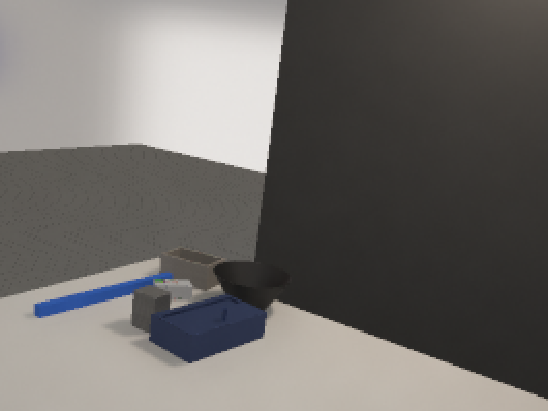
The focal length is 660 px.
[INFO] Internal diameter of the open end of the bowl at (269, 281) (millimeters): 111 mm
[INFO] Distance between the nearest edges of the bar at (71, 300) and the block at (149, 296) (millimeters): 80 mm
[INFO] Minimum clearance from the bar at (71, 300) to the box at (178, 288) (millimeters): 13 mm
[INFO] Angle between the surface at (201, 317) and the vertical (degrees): 87 deg
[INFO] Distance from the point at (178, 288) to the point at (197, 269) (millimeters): 64 mm
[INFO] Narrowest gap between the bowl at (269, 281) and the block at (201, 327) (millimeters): 12 mm
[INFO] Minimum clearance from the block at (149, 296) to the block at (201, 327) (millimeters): 11 mm
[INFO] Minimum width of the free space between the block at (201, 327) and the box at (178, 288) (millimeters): 70 mm
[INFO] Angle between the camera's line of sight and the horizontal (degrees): 13 deg
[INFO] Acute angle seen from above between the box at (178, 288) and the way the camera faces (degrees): 70 deg
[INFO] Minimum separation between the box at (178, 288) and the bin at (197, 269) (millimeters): 28 mm
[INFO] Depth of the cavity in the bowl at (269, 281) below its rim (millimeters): 48 mm
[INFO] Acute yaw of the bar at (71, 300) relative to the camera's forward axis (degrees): 36 deg
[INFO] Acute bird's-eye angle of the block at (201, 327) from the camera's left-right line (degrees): 50 deg
